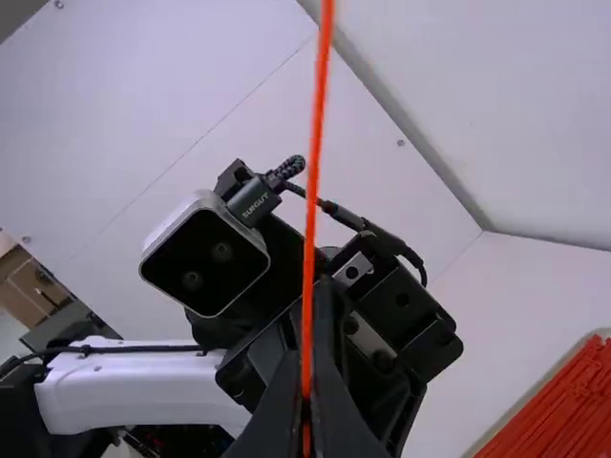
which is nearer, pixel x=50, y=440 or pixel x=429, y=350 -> Pixel x=429, y=350.
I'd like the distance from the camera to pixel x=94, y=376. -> 27.2 centimeters.
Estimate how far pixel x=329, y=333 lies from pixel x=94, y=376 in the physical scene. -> 22.5 centimeters.
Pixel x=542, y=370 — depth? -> 51.7 centimeters.
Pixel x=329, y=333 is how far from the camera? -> 13.5 centimeters.
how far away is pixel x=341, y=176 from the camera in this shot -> 83.8 centimeters.
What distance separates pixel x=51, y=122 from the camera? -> 74.2 centimeters.
